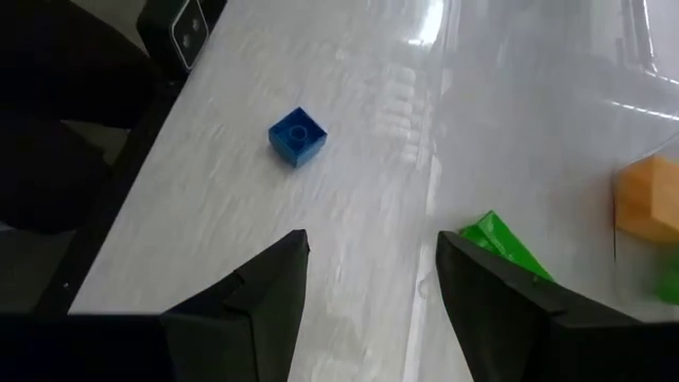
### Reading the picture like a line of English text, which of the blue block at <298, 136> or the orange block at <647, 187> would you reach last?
the orange block

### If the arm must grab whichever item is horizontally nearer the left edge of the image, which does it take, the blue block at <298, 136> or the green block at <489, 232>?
the blue block

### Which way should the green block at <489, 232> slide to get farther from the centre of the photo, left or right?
right

